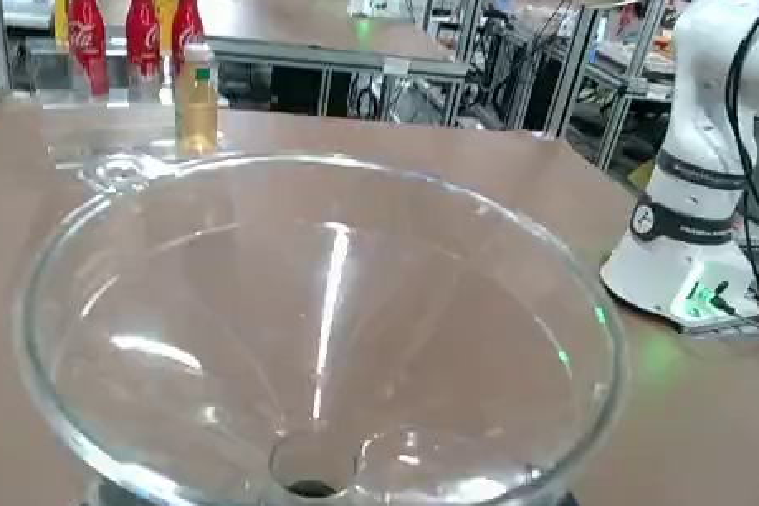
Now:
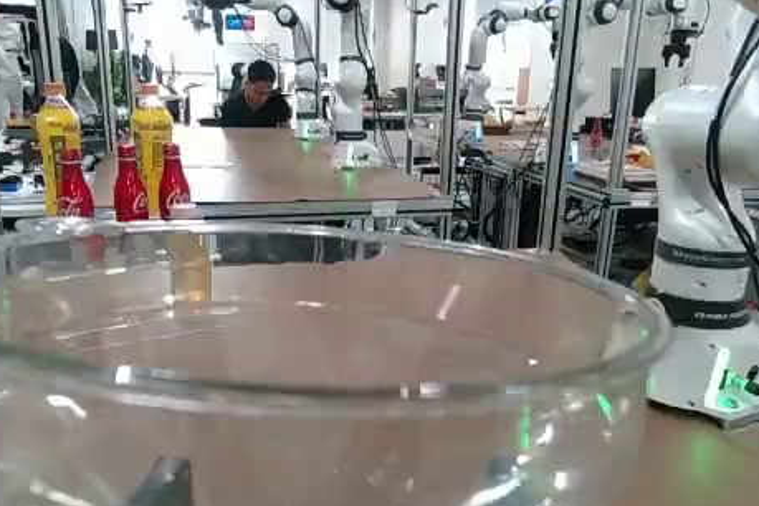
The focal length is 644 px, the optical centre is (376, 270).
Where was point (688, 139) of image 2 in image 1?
[715, 54]
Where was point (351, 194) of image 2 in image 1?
[364, 45]
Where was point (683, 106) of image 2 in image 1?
[718, 18]
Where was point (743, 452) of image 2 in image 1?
[695, 356]
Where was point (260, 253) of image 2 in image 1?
moved
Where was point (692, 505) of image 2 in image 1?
[637, 398]
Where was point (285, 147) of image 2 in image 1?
out of view
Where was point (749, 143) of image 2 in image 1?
out of view
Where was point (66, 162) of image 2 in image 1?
out of view
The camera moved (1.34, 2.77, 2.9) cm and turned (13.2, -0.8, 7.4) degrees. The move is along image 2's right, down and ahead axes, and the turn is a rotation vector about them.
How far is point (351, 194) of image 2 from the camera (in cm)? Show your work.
Match in image 1: (364, 45)
Lens distortion: small
Corrected for the turn = (364, 45) rotated by (-13.2, 0.8, -7.4) degrees = (355, 204)
Disparity in y = 204 - 194 = 10 px
Pixels from centre = 204 - 270 = -66 px
Depth = (focal length · move down - pixels from centre · move ahead) / disparity = (644 · 2.77 - (-66) · 2.9) / 10 = (1783.88 - (-191.4)) / 10 = 1975.28 / 10 = 197.5 cm
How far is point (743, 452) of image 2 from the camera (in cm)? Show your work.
Match in image 1: (695, 356)
Lens distortion: small
Corrected for the turn = (695, 356) rotated by (-13.2, 0.8, -7.4) degrees = (742, 469)
Disparity in y = 469 - 452 = 17 px
Pixels from centre = 469 - 270 = 199 px
Depth = (focal length · move down - pixels from centre · move ahead) / disparity = (644 · 2.77 - 199 · 2.9) / 17 = (1783.88 - 577.1) / 17 = 1206.78 / 17 = 71.0 cm
